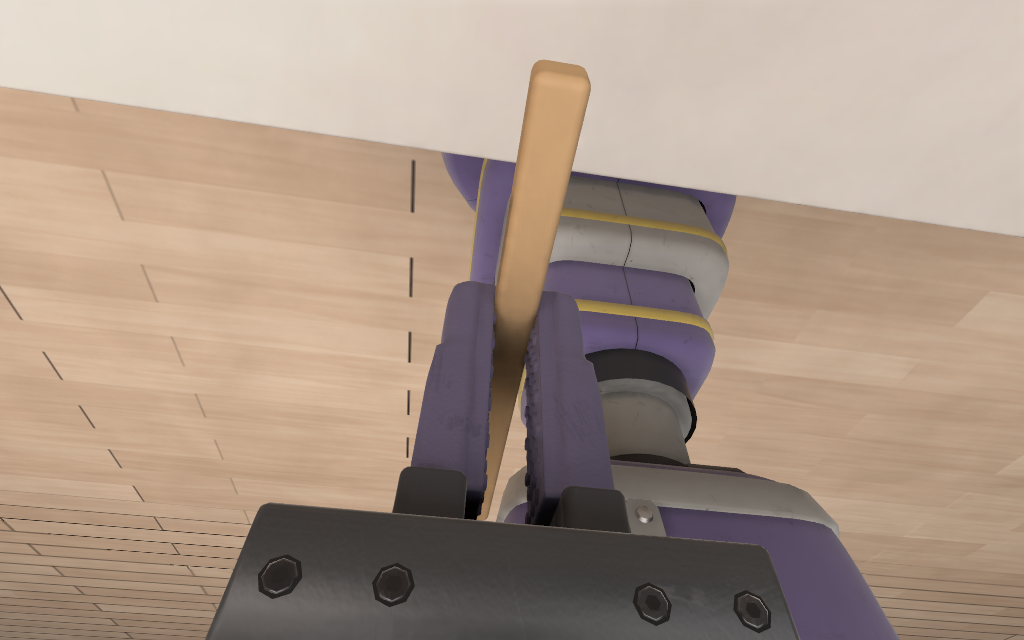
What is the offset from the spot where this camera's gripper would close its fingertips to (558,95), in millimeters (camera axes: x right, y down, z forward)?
(8, -35, -45)

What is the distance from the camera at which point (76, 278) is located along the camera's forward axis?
124.4 cm

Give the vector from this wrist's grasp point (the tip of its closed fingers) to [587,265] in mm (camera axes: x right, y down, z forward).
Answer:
(65, -44, 309)

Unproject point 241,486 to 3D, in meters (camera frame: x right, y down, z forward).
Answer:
(-0.995, 0.612, 1.894)

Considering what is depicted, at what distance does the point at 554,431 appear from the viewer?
94 millimetres

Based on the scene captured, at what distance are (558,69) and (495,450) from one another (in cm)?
10.5

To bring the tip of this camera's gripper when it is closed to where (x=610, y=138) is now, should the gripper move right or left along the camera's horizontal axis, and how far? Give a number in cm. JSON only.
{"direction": "right", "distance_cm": 4.1}

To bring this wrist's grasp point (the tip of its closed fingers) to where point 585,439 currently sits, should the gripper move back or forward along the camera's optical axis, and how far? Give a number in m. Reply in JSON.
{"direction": "back", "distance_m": 0.038}

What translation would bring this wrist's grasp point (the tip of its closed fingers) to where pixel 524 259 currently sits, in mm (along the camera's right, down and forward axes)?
(3, -10, -23)

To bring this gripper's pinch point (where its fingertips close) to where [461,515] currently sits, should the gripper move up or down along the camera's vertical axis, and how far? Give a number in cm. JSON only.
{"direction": "down", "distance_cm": 3.1}

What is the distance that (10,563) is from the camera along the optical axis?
94.33 inches

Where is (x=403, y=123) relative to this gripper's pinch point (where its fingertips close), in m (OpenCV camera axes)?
(-0.045, -0.079, 0.082)

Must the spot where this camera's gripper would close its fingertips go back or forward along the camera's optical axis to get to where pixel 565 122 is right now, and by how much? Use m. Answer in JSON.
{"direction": "back", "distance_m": 0.042}

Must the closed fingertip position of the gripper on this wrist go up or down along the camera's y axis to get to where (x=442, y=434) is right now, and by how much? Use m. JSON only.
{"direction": "down", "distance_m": 0.022}

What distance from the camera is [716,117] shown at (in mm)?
208

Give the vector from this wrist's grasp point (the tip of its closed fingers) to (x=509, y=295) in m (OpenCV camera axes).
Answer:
(0.000, -0.003, -0.017)

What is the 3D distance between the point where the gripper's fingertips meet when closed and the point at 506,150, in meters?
0.113

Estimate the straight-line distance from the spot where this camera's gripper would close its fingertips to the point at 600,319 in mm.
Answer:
268
